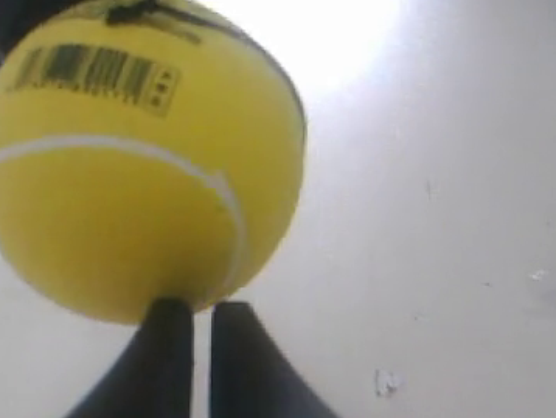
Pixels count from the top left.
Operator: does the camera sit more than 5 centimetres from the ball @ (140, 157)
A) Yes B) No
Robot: A) Yes
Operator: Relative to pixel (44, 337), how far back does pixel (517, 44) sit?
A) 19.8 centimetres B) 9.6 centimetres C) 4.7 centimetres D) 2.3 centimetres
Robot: A) 19.8 centimetres
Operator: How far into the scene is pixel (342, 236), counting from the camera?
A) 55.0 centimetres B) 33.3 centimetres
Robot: B) 33.3 centimetres
